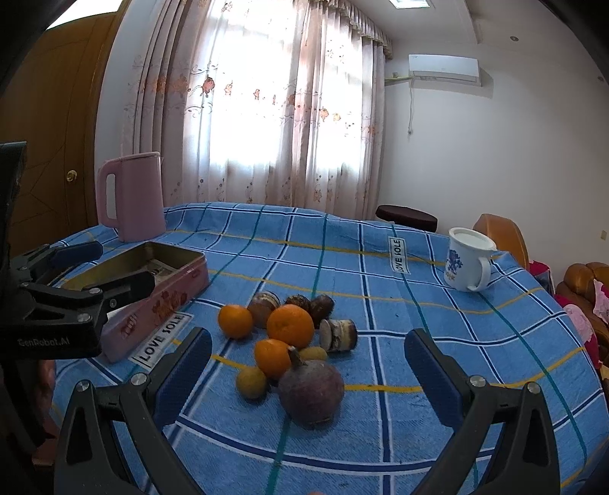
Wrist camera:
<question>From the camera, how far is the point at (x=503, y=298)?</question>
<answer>29.4 cm</answer>
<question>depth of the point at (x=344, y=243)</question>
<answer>47.3 cm</answer>
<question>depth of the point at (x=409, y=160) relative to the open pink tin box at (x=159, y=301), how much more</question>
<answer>197.7 cm</answer>
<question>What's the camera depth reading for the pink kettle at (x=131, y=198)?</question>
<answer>42.1 cm</answer>
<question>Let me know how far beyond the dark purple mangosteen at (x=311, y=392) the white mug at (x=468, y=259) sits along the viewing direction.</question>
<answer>19.5 cm</answer>
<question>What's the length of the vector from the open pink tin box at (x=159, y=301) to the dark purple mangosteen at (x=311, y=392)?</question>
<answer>20.0 cm</answer>
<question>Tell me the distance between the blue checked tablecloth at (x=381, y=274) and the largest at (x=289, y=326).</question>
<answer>23.8 cm</answer>
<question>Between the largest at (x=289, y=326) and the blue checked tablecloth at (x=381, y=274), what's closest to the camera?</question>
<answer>the largest</answer>
